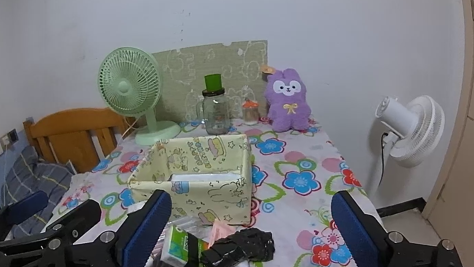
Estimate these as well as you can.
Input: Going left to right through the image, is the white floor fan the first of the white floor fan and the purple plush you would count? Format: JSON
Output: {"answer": "no"}
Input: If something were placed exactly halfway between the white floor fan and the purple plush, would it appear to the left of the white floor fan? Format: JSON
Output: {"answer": "yes"}
